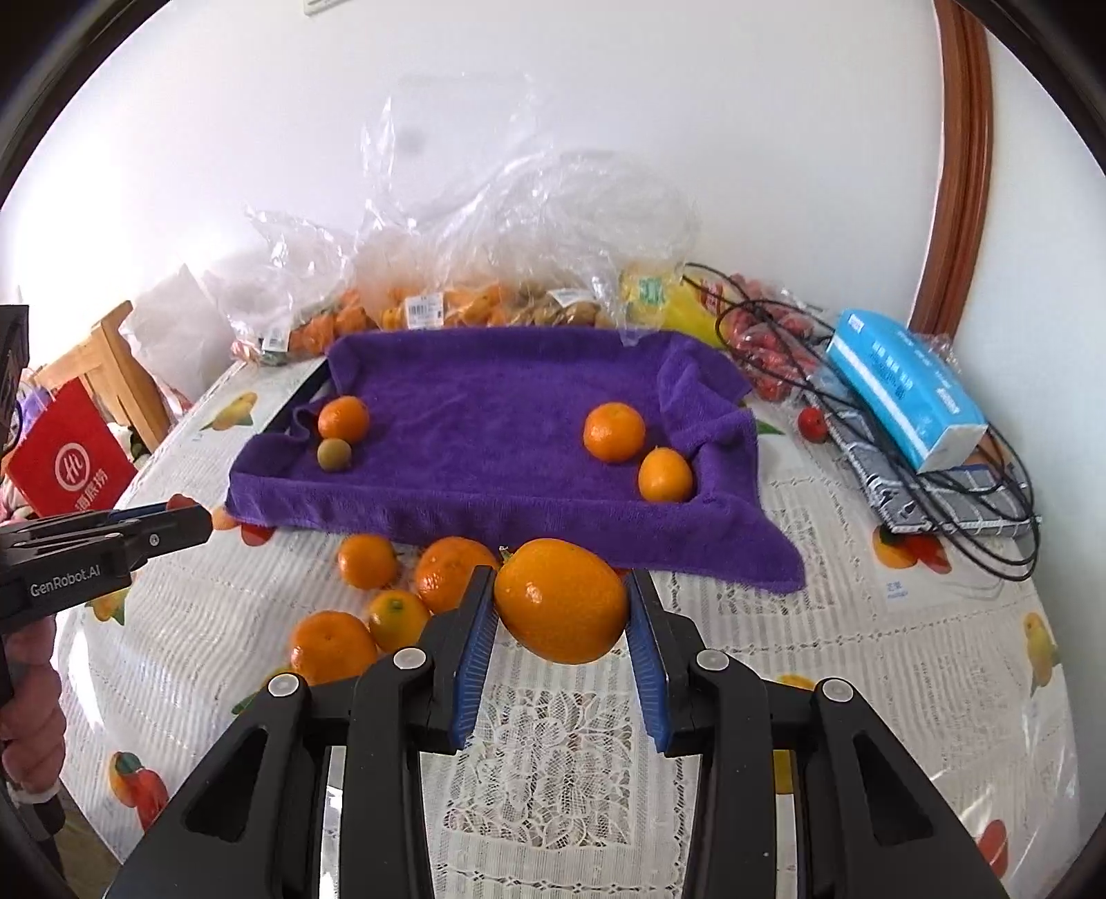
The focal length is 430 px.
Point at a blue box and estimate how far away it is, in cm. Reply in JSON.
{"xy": [912, 391], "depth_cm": 24.5}
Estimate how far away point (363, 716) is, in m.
0.06
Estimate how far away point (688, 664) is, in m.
0.08
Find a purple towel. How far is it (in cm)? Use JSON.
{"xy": [474, 447], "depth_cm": 29.8}
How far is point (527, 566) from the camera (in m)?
0.11
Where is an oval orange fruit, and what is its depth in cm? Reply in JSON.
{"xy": [612, 426], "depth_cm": 26.8}
